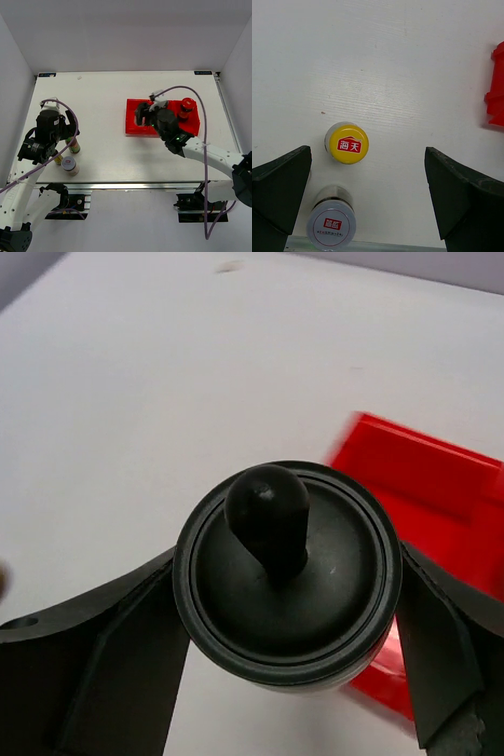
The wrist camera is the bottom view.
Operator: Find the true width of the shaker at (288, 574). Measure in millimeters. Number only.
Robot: 60
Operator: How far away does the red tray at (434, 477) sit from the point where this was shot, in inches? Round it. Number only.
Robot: 13
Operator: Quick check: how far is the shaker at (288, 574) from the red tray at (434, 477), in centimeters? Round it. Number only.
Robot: 24
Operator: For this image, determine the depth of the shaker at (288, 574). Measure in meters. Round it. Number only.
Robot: 0.11
